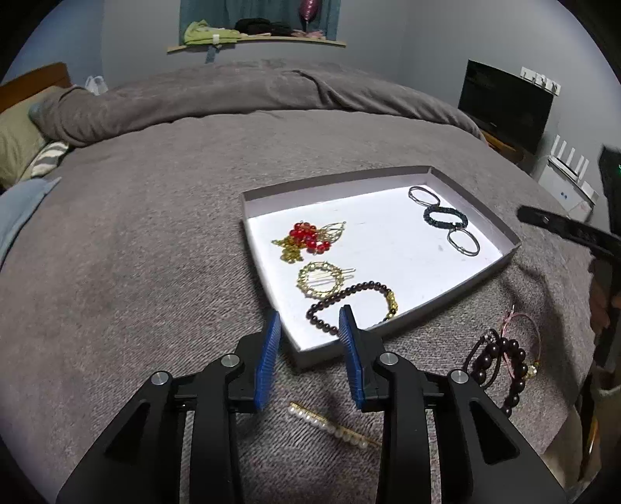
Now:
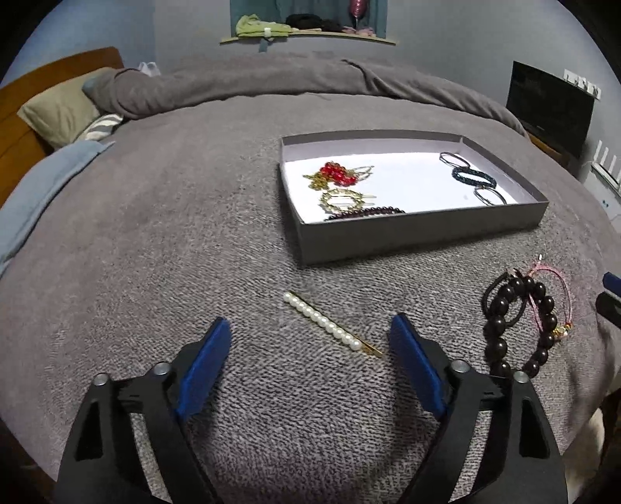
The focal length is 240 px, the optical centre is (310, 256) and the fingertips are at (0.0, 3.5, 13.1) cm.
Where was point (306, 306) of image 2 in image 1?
[312, 417]
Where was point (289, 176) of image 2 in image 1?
[259, 248]
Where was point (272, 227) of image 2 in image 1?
[252, 319]
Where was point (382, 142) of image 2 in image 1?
[349, 185]
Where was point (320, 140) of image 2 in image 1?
[284, 191]
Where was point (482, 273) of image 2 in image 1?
[462, 342]
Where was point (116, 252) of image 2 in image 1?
[90, 351]
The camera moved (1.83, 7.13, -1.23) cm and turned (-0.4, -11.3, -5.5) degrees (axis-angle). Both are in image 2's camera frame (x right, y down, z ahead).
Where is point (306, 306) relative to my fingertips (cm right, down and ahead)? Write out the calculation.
Same point in image 1: (312, 417)
Lens distortion: too large to triangulate
Depth by eye: about 13.7 cm
Right of the camera = (x - centre x) * depth / focal length = (306 - 310) * 13.7 / 240 = -0.2 cm
Down from the camera = (y - centre y) * depth / focal length = (306 - 256) * 13.7 / 240 = 2.9 cm
From the fingertips = (right, down, depth) - fingertips = (-0.2, 2.9, 13.7) - (0.0, 3.5, 13.1) = (-0.2, -0.6, 0.6) cm
Would closing now pinch that exact spot? maybe
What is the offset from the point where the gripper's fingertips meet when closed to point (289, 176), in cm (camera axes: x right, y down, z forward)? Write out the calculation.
Same point in image 1: (259, 248)
Lens distortion: small
Without the rotation = (259, 248) rotated by (0.4, 11.3, 5.5) degrees = (308, 244)
Parallax in y = 244 - 176 = 68 px
Pixels from centre = 244 - 256 = -12 px
Depth = (focal length * move down - pixels from centre * move ahead) / parallax = (240 * 7.13 - (-12) * (-1.23)) / 68 = (1711.2 - 14.76) / 68 = 1696.44 / 68 = 24.9 cm
Right of the camera: about -2.3 cm
Down from the camera: about -8.7 cm
From the fingertips = (right, down, depth) - fingertips = (-2.3, -8.7, 24.9) - (0.0, 3.5, 13.1) = (-2.3, -12.2, 11.8) cm
Would closing now pinch that exact spot? no
